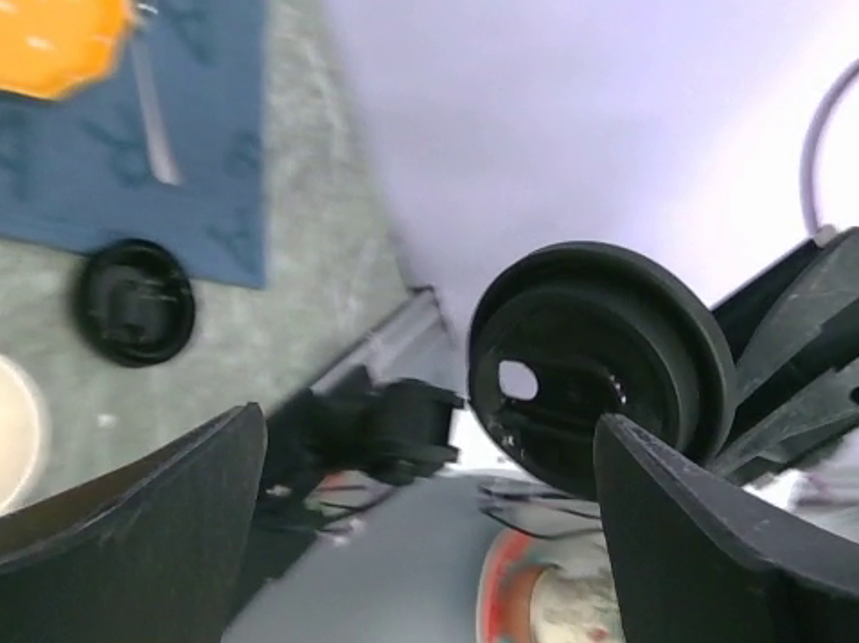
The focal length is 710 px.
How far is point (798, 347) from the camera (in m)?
0.259
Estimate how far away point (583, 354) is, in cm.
21.0
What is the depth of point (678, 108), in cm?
69.8
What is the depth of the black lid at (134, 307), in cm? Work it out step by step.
Real size ≈ 8.6 cm
Opposite edges: (105, 248), (162, 362)
Size in pixels = sqrt((162 - 105)^2 + (362 - 248)^2) = 127 px
Depth = focal length * real size / size in pixels = 710 * 8.6 / 127 = 48.1 cm
